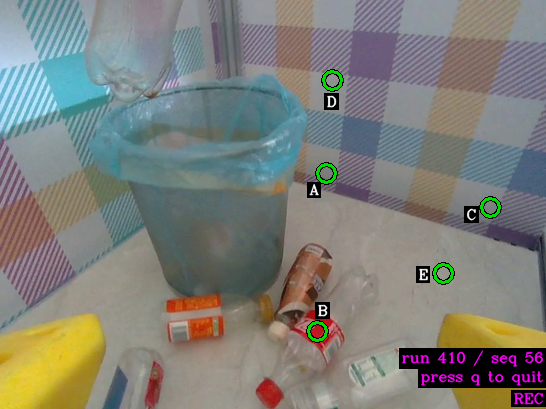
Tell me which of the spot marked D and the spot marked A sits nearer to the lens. the spot marked D
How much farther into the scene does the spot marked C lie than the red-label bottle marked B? 10.5 in
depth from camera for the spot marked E 23.0 in
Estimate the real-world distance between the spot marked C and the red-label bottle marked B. 20.0 in
